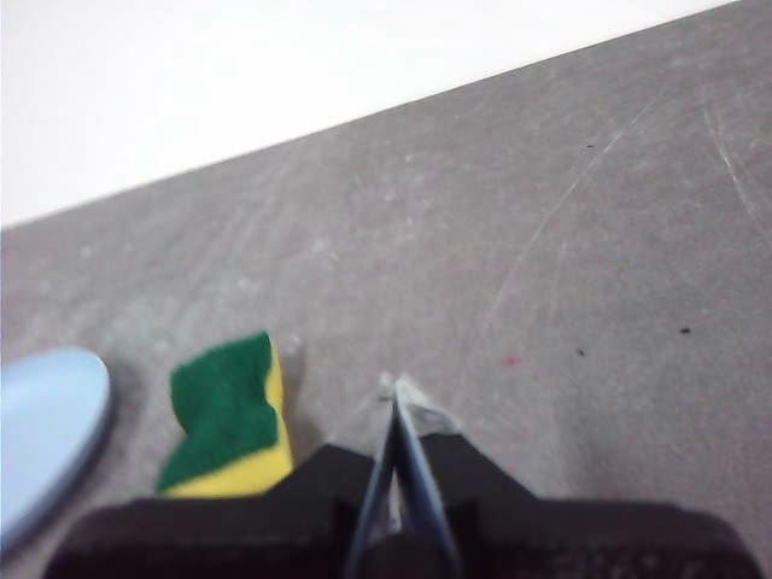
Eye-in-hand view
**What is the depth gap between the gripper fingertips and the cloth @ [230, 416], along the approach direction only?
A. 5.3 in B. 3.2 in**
A

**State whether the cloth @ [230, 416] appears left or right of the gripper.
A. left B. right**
A

